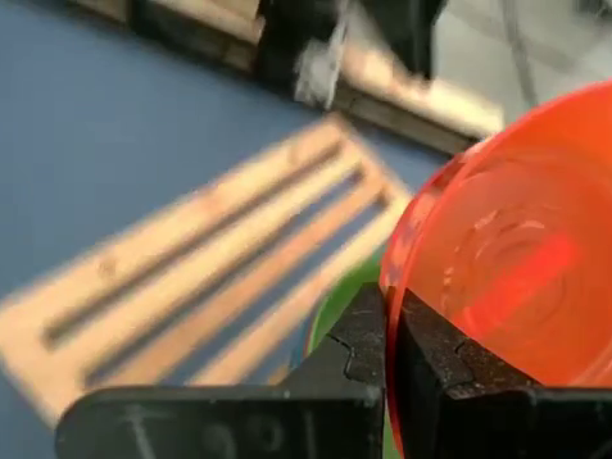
How far away from the viewer does the spot at pixel (363, 177) sit?
31.3 centimeters
How far away from the viewer does the spot at pixel (227, 294) sit?
23.8 centimeters
How far away from the viewer does the spot at pixel (529, 390) sit?
3.6 centimeters
How far away from the viewer does the spot at pixel (425, 169) sit?
57.9 centimeters
How far away from the viewer does the spot at pixel (18, 244) sit?
39.2 centimeters
How far away from the viewer does the spot at pixel (117, 172) sit?
46.0 centimeters
